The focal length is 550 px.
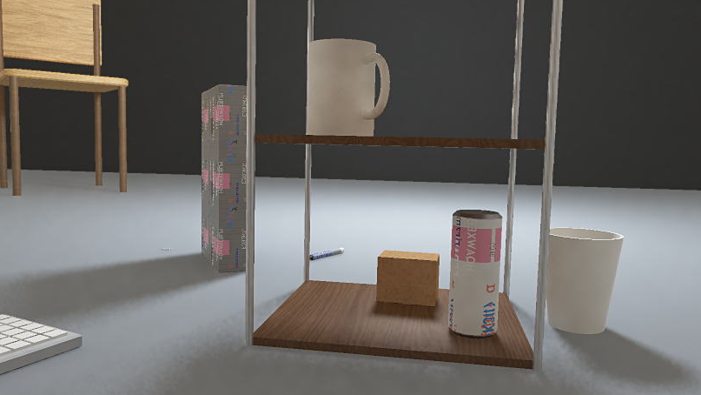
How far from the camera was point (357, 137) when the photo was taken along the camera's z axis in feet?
1.783

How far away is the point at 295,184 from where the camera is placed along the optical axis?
2901mm

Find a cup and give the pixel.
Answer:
(581, 277)

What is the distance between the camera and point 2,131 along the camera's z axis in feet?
7.513

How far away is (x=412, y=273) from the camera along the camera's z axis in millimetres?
710

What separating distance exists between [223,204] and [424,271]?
361mm

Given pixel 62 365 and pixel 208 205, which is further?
pixel 208 205

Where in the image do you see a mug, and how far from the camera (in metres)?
(344, 87), 0.634 metres

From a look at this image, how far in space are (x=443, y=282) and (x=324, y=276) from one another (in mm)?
191

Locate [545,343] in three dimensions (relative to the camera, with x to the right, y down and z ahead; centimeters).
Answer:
(21.4, 16.0, 61.0)

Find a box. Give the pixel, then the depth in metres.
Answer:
[224, 177], 0.886 metres

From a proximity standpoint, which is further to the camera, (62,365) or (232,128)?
(232,128)

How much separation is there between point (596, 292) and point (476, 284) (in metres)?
0.158

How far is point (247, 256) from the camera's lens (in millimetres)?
568

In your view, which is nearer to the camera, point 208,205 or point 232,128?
point 232,128

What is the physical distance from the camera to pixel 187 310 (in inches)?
27.37

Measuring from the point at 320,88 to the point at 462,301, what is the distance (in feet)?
0.947

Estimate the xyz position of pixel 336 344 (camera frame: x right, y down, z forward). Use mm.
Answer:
(-14, 151, 566)

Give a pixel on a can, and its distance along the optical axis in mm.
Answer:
[474,273], 583 mm

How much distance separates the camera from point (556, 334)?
640 millimetres

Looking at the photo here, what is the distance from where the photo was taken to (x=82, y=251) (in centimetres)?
104.7
